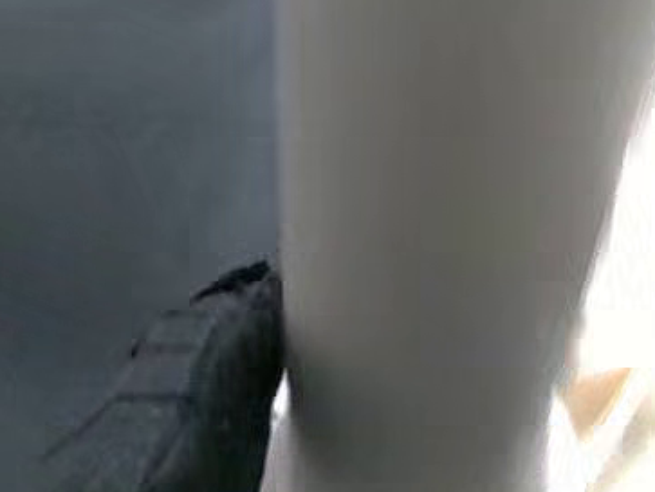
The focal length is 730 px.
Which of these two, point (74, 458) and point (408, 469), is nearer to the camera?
point (74, 458)

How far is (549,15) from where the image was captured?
0.060m

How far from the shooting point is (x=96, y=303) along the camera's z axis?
0.193 meters

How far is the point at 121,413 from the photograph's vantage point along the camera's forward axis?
0.070 metres

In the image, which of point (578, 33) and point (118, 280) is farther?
point (118, 280)

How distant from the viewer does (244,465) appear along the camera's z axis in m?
0.082

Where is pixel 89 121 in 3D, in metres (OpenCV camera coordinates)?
(-0.080, -0.042, 0.257)

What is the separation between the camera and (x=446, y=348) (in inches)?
3.17

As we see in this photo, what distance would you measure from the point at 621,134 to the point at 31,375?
14.7cm

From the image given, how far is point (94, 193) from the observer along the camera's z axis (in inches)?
8.95

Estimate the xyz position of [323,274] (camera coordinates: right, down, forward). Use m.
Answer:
(0.000, 0.003, 0.083)

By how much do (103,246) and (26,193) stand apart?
36 mm

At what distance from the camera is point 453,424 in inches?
3.44

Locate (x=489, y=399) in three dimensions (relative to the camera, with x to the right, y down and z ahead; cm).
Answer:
(1.9, 1.8, 8.6)

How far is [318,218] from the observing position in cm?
8.0

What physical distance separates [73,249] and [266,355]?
0.132m

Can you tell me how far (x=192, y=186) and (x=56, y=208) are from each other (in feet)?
0.125

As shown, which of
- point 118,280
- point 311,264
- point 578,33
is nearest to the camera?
point 578,33

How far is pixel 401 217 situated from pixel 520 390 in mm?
30

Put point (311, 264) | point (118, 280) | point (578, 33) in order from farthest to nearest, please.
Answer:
1. point (118, 280)
2. point (311, 264)
3. point (578, 33)

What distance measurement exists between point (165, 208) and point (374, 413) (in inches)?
5.81

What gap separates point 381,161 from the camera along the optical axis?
70 mm

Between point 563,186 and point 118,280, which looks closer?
point 563,186
